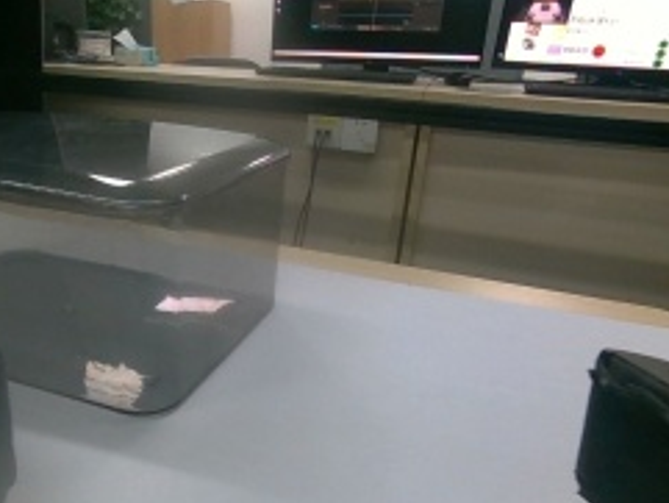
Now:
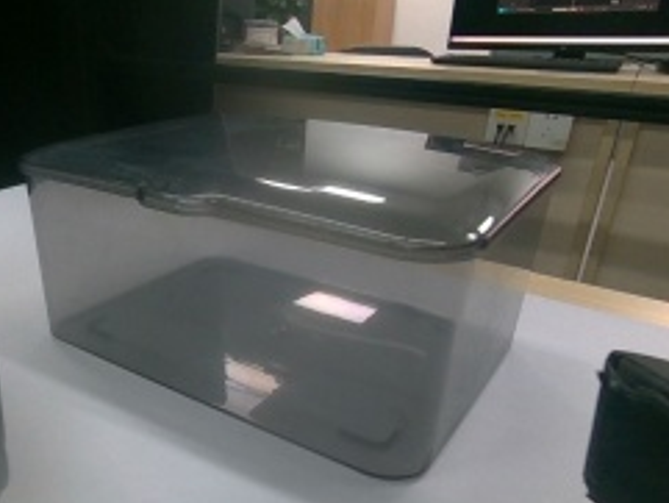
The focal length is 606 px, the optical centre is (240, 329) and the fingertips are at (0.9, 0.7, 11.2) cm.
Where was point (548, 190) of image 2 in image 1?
[277, 164]
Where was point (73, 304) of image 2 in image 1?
out of view
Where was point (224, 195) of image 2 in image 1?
out of view
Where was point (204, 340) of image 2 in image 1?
out of view
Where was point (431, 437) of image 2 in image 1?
[181, 378]
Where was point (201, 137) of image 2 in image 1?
out of view
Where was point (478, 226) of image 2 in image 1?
[193, 189]
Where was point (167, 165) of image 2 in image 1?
out of view
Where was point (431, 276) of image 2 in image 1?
[151, 235]
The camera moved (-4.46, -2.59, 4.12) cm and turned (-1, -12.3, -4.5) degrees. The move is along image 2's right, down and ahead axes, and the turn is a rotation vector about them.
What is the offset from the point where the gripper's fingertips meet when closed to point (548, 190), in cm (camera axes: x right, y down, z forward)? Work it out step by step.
Match in image 1: (277, 164)
Lens distortion: small
Corrected for the turn = (277, 164) rotated by (1, 12.3, 4.5) degrees = (426, 155)
Disparity in x = 426 - 548 = -122 px
Pixels from centre = 426 - 240 = 186 px
Depth = (focal length * move right - pixels from centre * move ahead) / disparity = (606 * (-4.46) - 186 * 4.12) / (-122) = (-2702.76 - 766.32) / (-122) = -3469.08 / (-122) = 28.4 cm
Right of the camera ~ 14.6 cm
Down from the camera ~ -6.6 cm
From the fingertips = (right, down, depth) - fingertips = (14.6, -6.6, 28.4) - (0.9, 0.7, 11.2) = (13.7, -7.3, 17.2) cm
Is that point where the fingertips would close? no
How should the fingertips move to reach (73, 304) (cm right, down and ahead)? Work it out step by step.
Match in image 1: out of view, so can't triangulate
Depth ~ 31.8 cm
Right of the camera = (x - centre x) * depth / focal length = (73 - 240) * 31.8 / 606 = -8.8 cm
Down from the camera = (y - centre y) * depth / focal length = (304 - 329) * 31.8 / 606 = -1.3 cm
From the fingertips = (right, down, depth) - fingertips = (-8.8, -1.3, 31.8) - (0.9, 0.7, 11.2) = (-9.7, -2.0, 20.6) cm
Is that point where the fingertips would close? no
